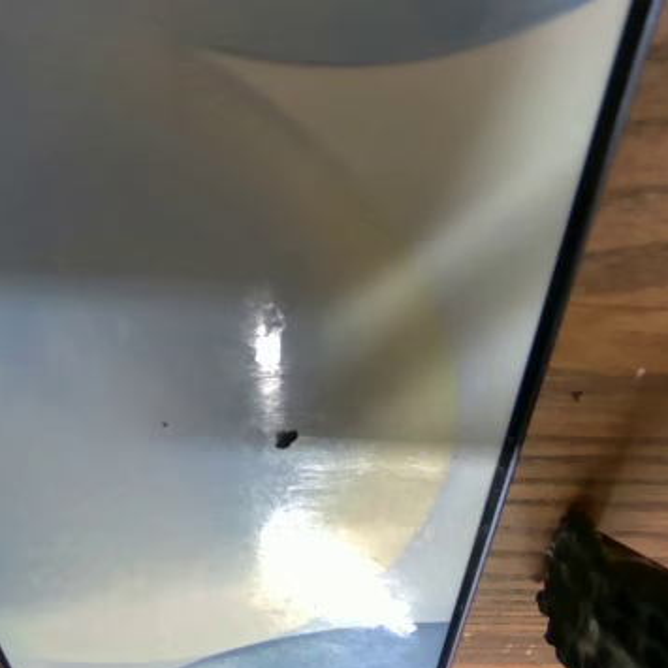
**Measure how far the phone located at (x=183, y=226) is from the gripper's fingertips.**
That's about 56 mm.

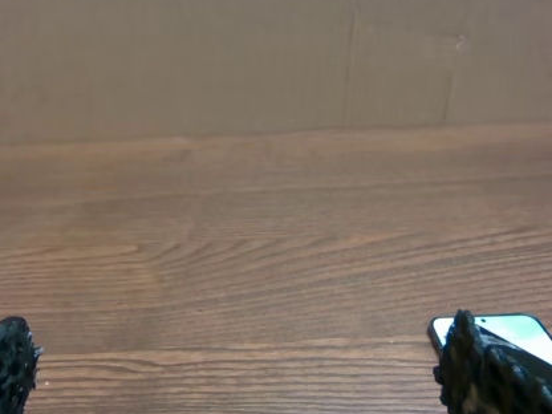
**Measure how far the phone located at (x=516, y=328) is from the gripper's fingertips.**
That's about 277 mm.

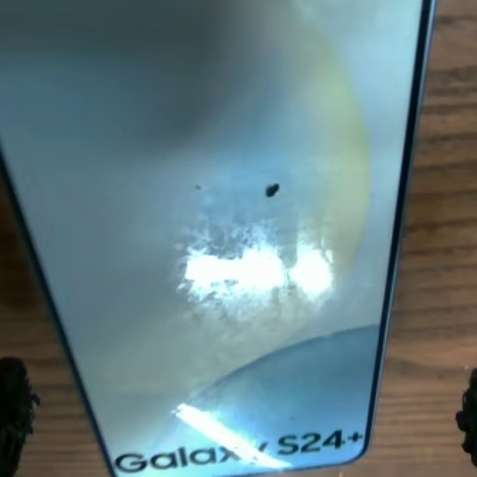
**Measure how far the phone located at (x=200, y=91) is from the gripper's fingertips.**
That's about 59 mm.

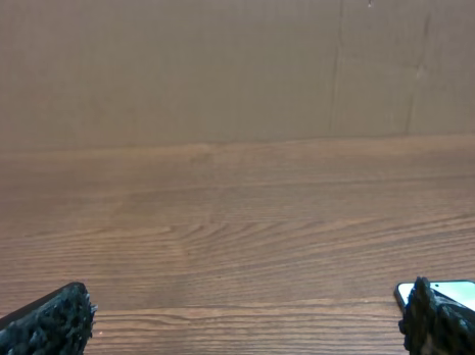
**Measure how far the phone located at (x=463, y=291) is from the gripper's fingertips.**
That's about 277 mm.

